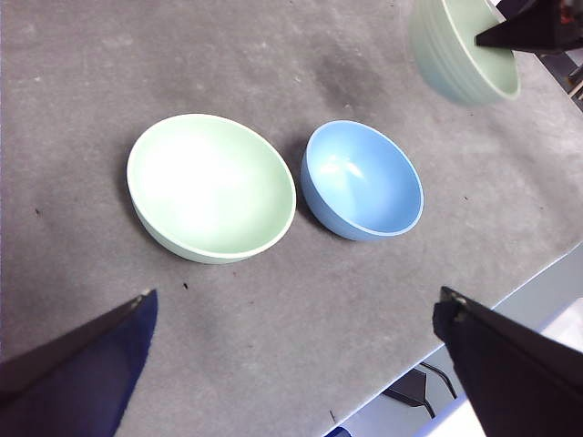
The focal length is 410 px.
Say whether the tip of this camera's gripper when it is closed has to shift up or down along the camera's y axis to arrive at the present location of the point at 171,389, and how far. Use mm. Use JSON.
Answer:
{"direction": "down", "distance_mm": 96}

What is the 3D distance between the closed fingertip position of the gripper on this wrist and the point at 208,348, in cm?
21.7

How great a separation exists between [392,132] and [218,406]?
1.342ft

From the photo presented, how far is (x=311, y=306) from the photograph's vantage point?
0.381 meters

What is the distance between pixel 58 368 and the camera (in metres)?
0.084

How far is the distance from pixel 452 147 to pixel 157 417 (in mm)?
516

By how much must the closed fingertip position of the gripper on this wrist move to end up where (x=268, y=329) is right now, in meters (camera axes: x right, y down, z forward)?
(-0.026, 0.067, 0.220)

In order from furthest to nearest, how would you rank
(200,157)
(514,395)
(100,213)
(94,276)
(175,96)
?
(175,96), (200,157), (100,213), (94,276), (514,395)

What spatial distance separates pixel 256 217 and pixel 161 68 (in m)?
0.203

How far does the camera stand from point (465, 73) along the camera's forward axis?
348 millimetres

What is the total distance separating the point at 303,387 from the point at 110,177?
0.241 metres

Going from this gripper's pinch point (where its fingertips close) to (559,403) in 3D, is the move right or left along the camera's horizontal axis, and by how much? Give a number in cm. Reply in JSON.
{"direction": "right", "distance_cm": 5.0}

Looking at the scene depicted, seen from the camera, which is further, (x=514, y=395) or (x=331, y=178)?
(x=331, y=178)

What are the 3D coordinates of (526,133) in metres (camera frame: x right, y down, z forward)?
(0.401, -0.151, 0.731)

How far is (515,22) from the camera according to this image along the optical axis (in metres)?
0.390

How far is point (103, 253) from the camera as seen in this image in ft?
1.064

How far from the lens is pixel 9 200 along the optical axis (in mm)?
313

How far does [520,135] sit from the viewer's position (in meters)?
0.719

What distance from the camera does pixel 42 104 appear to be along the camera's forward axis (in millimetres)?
363

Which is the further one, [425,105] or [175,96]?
[425,105]

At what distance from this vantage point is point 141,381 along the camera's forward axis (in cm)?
29.4

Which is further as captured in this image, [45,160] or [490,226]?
[490,226]

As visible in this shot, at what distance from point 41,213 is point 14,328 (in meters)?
0.089

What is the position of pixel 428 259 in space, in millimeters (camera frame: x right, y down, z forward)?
(150, 47, 477)

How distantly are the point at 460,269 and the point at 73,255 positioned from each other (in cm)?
40.4

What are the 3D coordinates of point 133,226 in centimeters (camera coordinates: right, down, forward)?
(-13.8, 0.6, 34.6)

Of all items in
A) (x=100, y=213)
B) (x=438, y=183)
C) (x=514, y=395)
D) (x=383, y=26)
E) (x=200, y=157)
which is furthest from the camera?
(x=383, y=26)
